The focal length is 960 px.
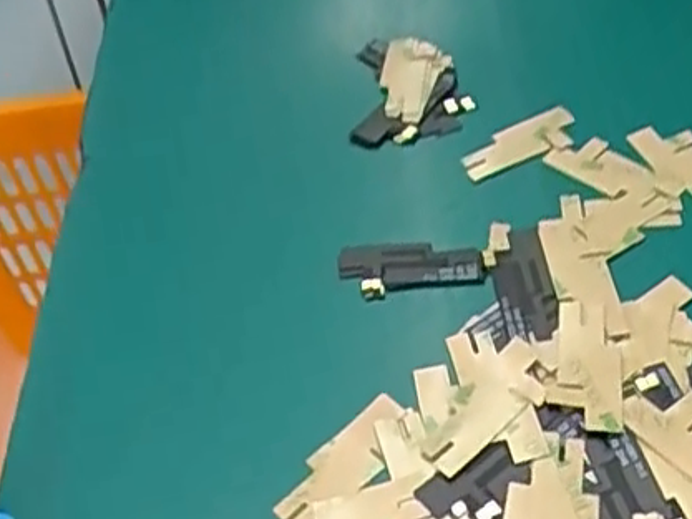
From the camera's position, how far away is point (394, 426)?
9.14 inches

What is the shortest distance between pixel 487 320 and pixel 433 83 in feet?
0.337

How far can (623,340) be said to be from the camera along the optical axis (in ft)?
0.791

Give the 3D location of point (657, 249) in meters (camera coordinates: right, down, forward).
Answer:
(0.087, -0.003, 0.263)

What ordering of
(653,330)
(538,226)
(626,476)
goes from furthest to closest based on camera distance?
(538,226) > (653,330) > (626,476)

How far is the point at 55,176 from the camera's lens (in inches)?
37.31

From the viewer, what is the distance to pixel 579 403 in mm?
228

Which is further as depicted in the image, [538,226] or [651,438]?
[538,226]

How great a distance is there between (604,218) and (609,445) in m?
0.076

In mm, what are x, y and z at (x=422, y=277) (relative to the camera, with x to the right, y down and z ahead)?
(21, 5, 265)

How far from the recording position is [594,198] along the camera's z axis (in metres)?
0.278

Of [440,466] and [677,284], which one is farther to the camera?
[677,284]

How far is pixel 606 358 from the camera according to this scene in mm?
237

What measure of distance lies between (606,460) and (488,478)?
0.028 meters

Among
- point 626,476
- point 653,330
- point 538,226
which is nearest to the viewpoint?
point 626,476

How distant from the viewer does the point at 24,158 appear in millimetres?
912

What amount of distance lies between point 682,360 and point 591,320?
25mm

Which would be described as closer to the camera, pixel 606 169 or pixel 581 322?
pixel 581 322

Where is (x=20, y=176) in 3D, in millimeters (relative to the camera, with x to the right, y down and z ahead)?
(-311, -80, 941)

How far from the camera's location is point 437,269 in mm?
265

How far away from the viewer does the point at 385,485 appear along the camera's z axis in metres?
0.224
